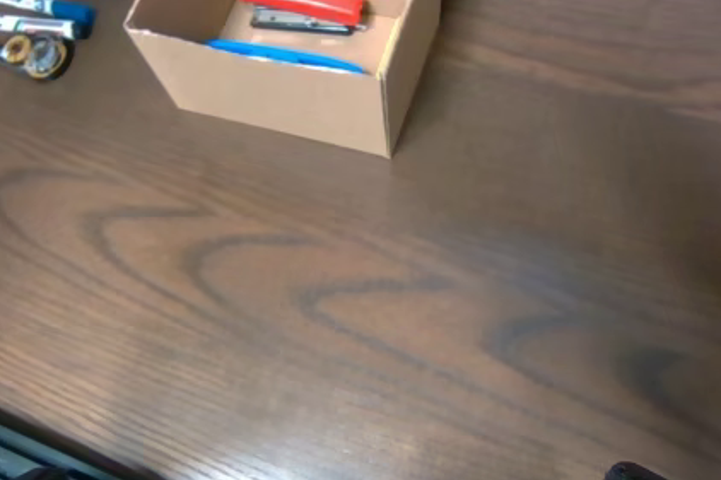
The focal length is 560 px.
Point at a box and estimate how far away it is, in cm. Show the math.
Position in the image: (337, 108)
Edge pixels: (159, 77), (417, 77)
Apparent size = 417 - 159 = 258 px
Real size: about 19.7 cm
Depth = focal length * real size / apparent size = 560 * 19.7 / 258 = 42.8 cm
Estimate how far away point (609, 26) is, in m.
0.44
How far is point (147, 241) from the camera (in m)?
0.44
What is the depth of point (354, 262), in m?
0.41
